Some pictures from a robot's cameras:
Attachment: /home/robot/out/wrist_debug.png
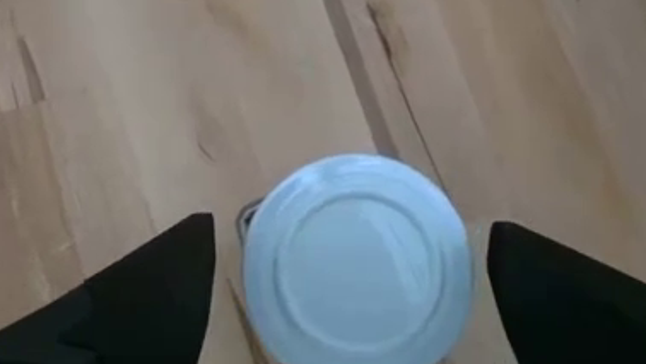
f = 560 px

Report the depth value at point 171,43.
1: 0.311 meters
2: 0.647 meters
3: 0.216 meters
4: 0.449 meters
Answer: 3
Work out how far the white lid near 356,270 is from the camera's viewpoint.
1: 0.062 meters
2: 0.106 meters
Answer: 2
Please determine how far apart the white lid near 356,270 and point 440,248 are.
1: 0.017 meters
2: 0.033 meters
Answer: 1
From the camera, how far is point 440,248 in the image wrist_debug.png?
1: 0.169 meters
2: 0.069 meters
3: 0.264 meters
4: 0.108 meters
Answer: 4
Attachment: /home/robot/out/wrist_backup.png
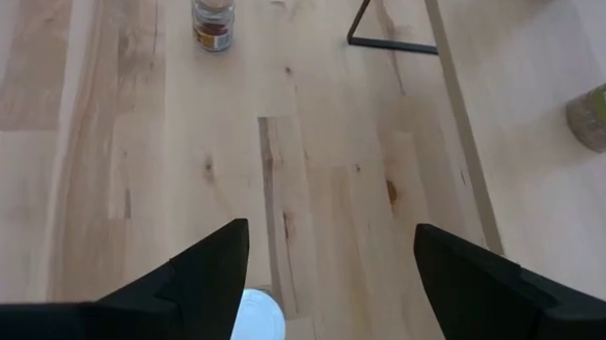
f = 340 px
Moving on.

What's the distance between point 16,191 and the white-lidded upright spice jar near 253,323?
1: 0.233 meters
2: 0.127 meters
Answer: 1
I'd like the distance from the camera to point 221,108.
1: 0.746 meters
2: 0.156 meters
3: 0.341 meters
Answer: 3
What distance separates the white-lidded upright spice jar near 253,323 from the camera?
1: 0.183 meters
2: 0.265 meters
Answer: 1
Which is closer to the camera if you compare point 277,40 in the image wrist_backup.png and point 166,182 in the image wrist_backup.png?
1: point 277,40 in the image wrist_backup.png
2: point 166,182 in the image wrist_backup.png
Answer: 2
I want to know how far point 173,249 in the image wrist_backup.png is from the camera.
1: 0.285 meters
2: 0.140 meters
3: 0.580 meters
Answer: 1
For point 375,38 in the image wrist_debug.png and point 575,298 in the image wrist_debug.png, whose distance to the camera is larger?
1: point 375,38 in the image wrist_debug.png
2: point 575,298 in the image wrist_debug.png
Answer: 1
